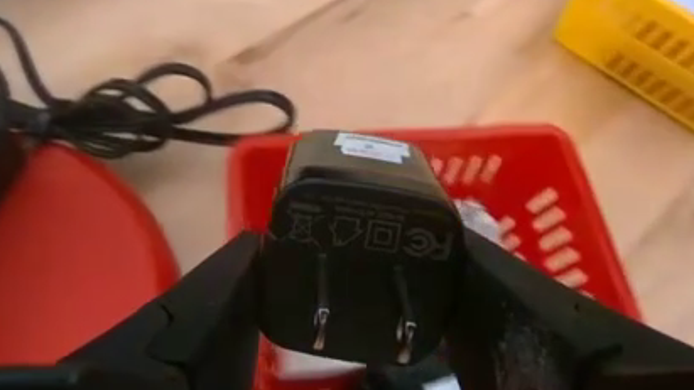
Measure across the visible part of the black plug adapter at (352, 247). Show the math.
Actual span ≈ 3.2 cm
Opposite edges: (269, 231), (461, 269)
Span in the image = sqrt((461 - 269)^2 + (269 - 231)^2) = 196 px
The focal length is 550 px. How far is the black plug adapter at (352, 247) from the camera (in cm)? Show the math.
Depth = focal length * actual span / span in the image = 550 * 3.2 / 196 = 9.0 cm
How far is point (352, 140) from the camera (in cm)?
11.0
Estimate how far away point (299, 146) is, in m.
0.107
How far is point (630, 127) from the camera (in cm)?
25.6
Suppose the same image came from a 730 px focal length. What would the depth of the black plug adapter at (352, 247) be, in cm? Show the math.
Depth = focal length * actual span / span in the image = 730 * 3.2 / 196 = 11.9 cm
